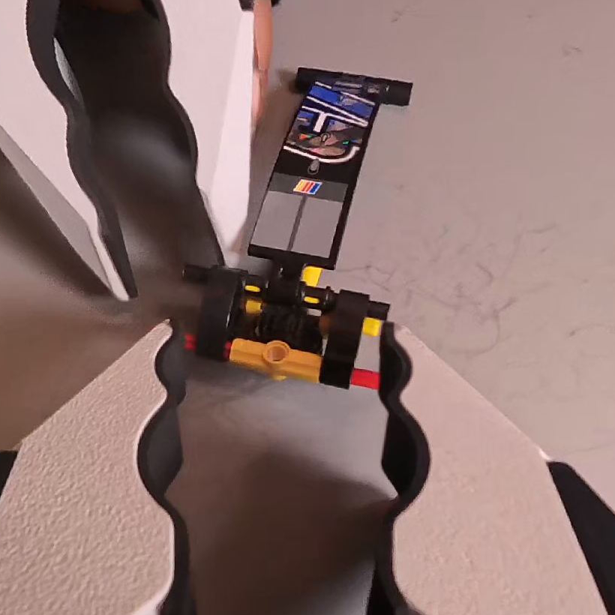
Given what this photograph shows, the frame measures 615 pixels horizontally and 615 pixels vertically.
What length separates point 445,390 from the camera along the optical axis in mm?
107

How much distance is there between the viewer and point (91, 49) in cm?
23.7

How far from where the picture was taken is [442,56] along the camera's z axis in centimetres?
23.5

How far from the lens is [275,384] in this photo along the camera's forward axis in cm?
17.2

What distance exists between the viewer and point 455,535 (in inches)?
3.01

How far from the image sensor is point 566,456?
0.16 metres
